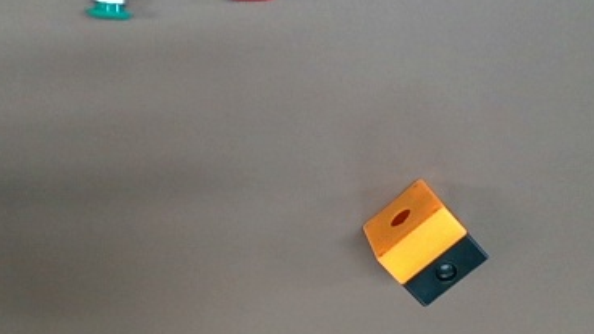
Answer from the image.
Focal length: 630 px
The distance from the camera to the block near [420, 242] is 52.3 centimetres.
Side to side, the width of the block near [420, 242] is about 7.1 centimetres.
